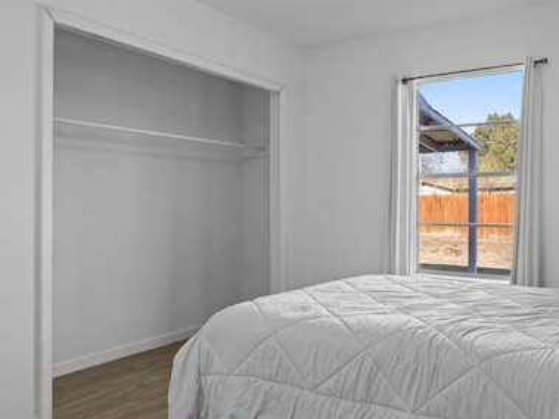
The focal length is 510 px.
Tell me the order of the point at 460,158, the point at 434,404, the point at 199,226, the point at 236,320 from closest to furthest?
the point at 434,404, the point at 236,320, the point at 460,158, the point at 199,226

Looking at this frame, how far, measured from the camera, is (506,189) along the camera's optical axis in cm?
369

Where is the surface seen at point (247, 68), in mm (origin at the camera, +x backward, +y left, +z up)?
(-4097, 244, 1116)

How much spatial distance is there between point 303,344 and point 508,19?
9.50 ft

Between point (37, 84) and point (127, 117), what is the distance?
4.63 ft

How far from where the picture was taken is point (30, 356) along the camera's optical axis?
279 cm

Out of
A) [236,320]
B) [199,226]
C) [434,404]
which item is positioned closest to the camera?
[434,404]

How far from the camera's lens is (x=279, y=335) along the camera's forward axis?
2141 millimetres

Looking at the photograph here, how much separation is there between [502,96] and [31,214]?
10.6 feet

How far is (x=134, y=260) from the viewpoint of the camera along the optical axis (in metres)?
4.27

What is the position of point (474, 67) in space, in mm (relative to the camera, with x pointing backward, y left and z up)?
(-3714, -1477, 1080)

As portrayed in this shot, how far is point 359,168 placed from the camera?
434 cm

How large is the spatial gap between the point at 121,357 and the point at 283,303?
2.21 m

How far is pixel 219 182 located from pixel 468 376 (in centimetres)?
359

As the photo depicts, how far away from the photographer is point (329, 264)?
14.8ft

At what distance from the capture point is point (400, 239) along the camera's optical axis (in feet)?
13.2

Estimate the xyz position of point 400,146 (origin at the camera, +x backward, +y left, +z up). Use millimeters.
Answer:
(-4042, -984, 507)

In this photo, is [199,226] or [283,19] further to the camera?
[199,226]

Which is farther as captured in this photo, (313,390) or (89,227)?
(89,227)

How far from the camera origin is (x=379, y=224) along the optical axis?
13.8ft

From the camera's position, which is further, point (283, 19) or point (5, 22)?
point (283, 19)

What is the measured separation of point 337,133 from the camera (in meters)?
4.47

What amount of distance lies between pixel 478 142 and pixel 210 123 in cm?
243
